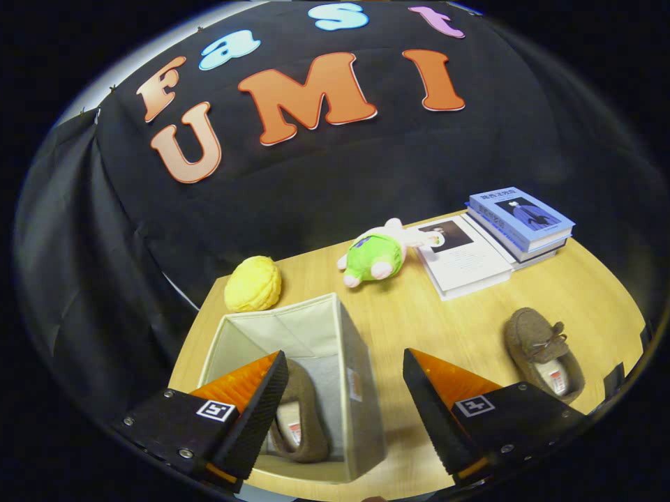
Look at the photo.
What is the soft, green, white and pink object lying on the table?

It is a plush toy.

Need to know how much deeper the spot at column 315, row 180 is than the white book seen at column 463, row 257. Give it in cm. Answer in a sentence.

Along the depth axis, the spot at column 315, row 180 lies beyond the white book seen at column 463, row 257 by 25.6 centimeters.

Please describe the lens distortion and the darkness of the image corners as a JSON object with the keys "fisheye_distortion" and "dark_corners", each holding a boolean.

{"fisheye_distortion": true, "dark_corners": true}

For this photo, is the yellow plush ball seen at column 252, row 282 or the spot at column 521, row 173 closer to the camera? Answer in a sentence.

Between the yellow plush ball seen at column 252, row 282 and the spot at column 521, row 173, the lens is nearest to the yellow plush ball seen at column 252, row 282.

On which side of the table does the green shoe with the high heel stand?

The shoe is a flat brown one, on the right.

